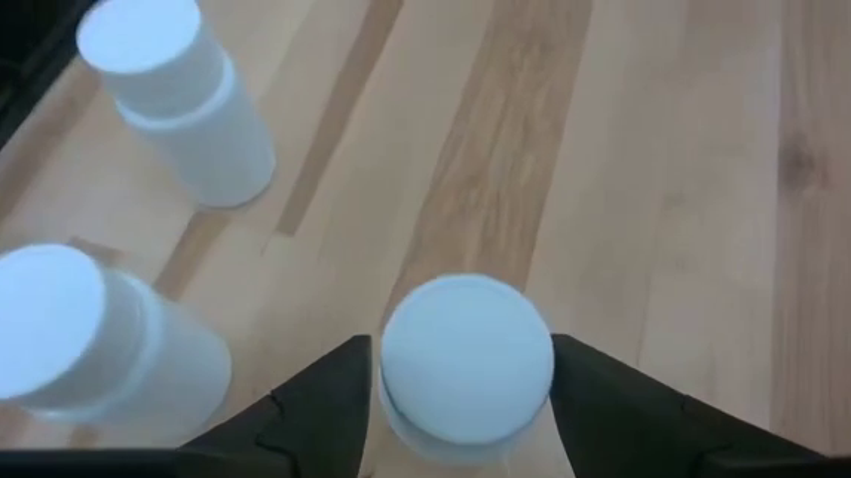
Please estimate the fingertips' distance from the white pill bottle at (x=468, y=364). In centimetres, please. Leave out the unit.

1.3

